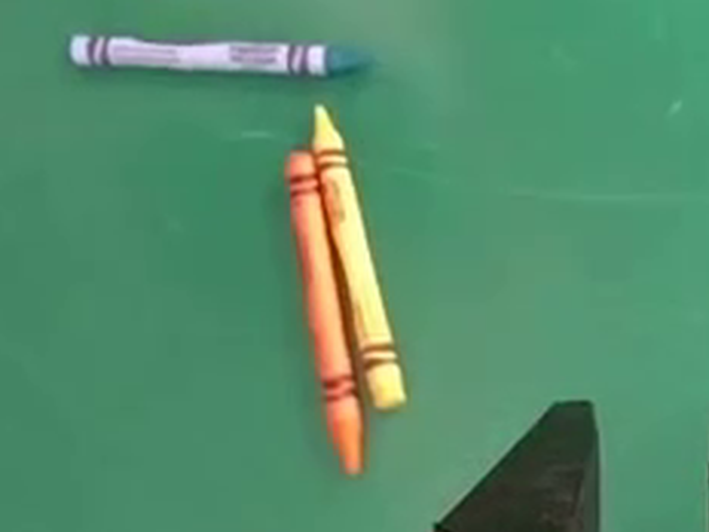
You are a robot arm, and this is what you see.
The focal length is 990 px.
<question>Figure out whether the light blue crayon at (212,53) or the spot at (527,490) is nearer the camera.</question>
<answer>the spot at (527,490)</answer>
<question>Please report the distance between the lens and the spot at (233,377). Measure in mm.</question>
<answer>284 millimetres</answer>
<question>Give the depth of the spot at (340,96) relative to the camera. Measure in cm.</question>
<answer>30.7 centimetres</answer>
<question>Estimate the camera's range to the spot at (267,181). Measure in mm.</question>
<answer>303 millimetres</answer>
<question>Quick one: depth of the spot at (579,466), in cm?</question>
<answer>8.6 centimetres</answer>
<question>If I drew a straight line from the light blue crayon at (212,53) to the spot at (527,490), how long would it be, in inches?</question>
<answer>10.1 inches</answer>
